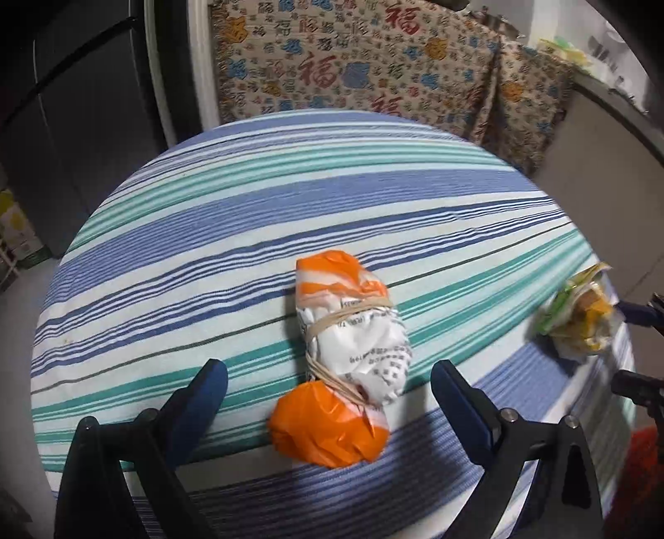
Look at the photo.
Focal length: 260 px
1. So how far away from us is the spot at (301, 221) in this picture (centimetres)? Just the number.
19.7
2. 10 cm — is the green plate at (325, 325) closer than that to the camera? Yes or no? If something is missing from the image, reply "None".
None
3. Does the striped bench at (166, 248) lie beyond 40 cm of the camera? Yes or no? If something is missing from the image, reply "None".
no
